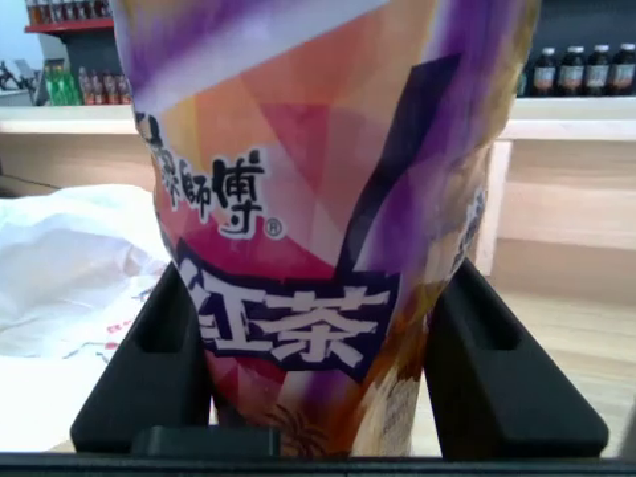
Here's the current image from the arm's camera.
What distance is pixel 546,308 from the camera at? Tell me briefly.
The camera is separated from pixel 546,308 by 45.0 cm.

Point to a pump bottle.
I don't see the pump bottle anywhere in the frame.

Which would the camera see as farther away: pixel 372,247 or pixel 561,52? Use a full sentence.
Seen from the camera, of pixel 372,247 and pixel 561,52 the further one is pixel 561,52.

What's the range from the camera to the bag located at 5,312? Use a full sentence.
Relative to the camera, the bag located at 5,312 sits at a depth of 43.8 cm.

Out of the bottle located at 322,227 and pixel 558,159, which one is the farther away? Use a full sentence.
Between the bottle located at 322,227 and pixel 558,159, the more distant from the lens is pixel 558,159.

